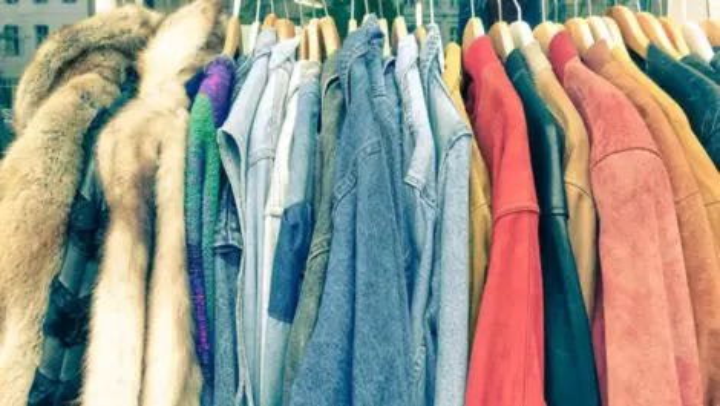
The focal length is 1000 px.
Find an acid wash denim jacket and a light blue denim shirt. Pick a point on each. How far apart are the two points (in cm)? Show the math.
Acid wash denim jacket: pixel (360, 255), depth ≈ 131.1 cm
Light blue denim shirt: pixel (258, 204), depth ≈ 143.8 cm
Offset in the image plane ≈ 16.2 cm
Depth offset = 143.8 - 131.1 = 12.7 cm
Total distance = √(offset in the image plane² + depth offset²) = √(16.2² + 12.7²) = 20.6 cm
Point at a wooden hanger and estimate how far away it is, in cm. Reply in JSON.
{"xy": [630, 29], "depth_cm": 170.9}
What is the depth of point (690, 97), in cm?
146.9
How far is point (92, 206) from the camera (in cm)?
142.6
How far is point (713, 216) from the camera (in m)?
1.369
